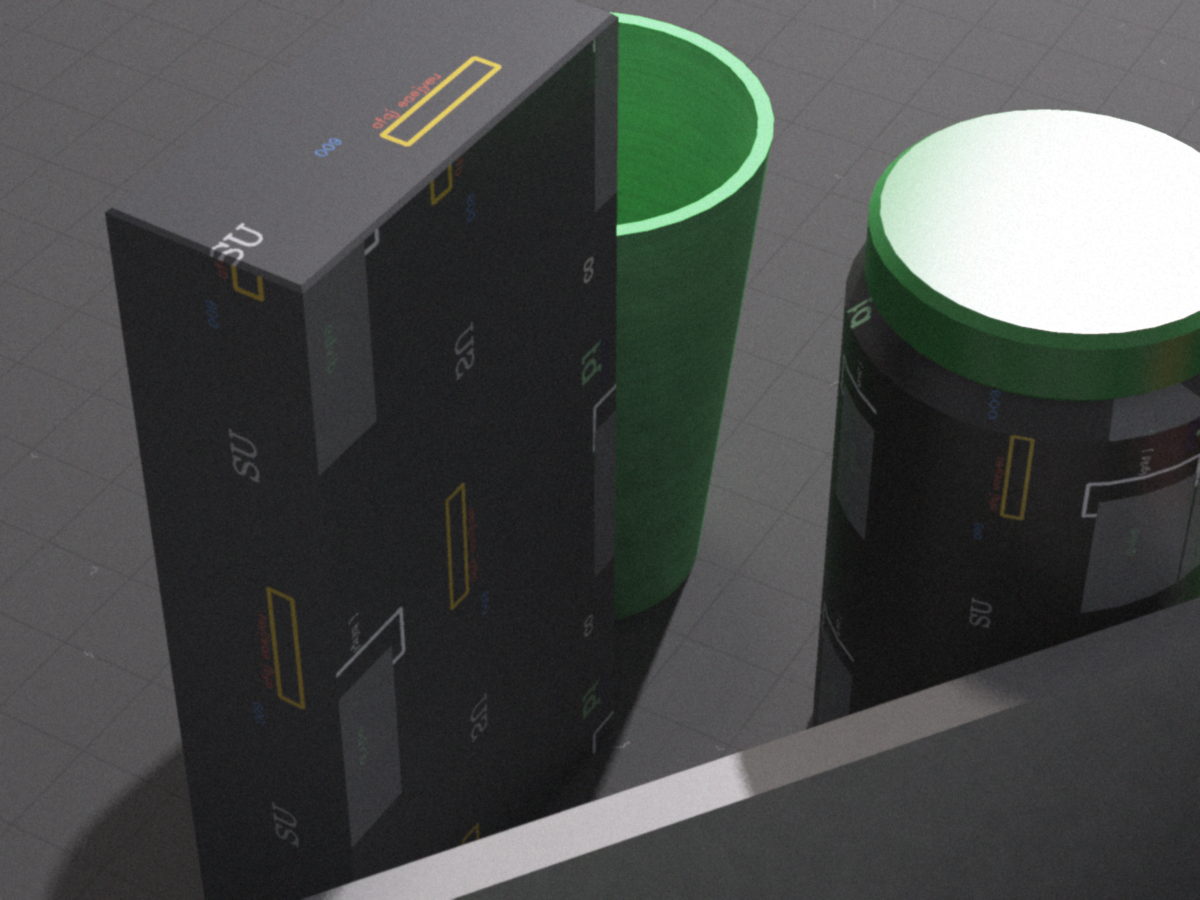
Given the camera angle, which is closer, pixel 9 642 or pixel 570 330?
pixel 570 330

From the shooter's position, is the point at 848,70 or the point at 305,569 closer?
the point at 305,569

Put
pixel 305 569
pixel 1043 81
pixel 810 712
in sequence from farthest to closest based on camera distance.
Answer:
pixel 1043 81
pixel 810 712
pixel 305 569

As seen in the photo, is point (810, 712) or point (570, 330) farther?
point (810, 712)

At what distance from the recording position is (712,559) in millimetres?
619

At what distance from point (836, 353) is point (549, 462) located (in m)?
0.18

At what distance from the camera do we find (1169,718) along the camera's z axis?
50.6cm

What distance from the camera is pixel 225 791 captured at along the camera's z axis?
19.76 inches

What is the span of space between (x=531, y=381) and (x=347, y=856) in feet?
0.30

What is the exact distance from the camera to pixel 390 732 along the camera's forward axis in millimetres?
486

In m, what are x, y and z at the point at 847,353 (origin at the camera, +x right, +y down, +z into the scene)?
(0.045, -0.017, 0.500)

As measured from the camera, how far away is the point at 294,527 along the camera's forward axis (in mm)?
442

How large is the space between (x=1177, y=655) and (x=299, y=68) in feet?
0.61

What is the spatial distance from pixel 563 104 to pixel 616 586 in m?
0.17

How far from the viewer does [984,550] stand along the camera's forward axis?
1.613 feet

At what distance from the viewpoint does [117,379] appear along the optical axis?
66.5cm

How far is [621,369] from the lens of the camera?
54.7 centimetres

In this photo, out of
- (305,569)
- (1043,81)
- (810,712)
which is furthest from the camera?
(1043,81)

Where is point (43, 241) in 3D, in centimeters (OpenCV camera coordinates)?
(-14.2, -5.3, 70.6)

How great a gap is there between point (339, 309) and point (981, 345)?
0.12 m

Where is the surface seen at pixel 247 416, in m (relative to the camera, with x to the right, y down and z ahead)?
(-0.055, -0.005, 0.431)

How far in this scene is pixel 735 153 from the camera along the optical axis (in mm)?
567

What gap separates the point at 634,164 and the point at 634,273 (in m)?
0.07
